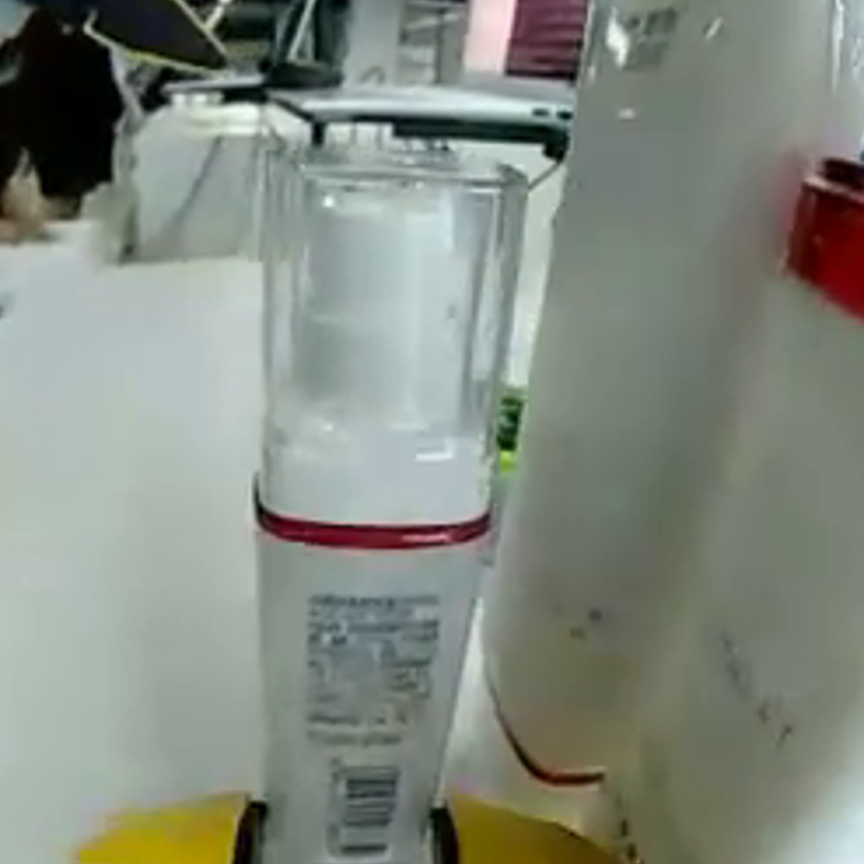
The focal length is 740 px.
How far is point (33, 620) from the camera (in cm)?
18.4
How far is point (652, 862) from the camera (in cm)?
7.4
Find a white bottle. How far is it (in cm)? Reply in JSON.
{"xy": [386, 246], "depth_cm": 7.0}
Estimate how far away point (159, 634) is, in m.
0.185
